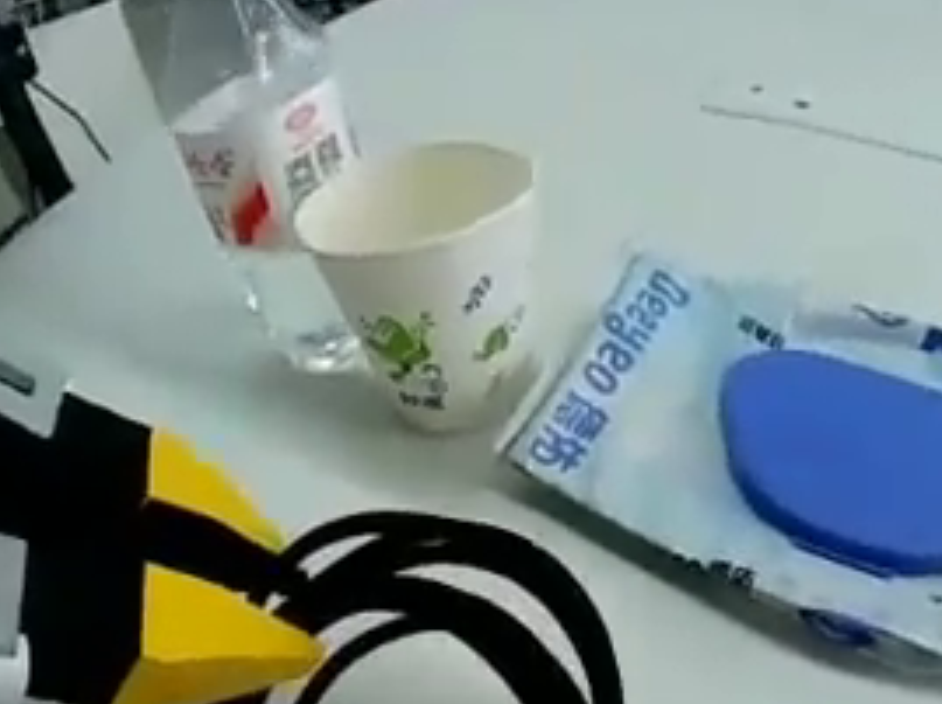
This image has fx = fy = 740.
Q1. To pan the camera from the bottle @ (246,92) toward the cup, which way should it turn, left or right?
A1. Right

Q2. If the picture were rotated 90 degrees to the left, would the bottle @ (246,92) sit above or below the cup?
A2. Below

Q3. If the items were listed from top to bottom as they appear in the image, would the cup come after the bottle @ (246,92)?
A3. Yes

